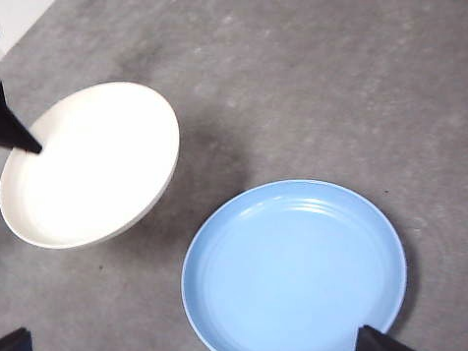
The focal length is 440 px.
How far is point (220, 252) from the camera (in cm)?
45.1
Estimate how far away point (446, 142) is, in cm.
44.3
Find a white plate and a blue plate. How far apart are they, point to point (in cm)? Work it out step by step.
White plate: at (101, 171), depth ≈ 45.4 cm
Blue plate: at (296, 264), depth ≈ 42.2 cm
Difference across the image ≈ 21.3 cm
Depth difference = 45.4 - 42.2 = 3.2 cm
Total distance = √(difference across the image² + depth difference²) = √(21.3² + 3.2²) = 21.5 cm
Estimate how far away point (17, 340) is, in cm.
11.4
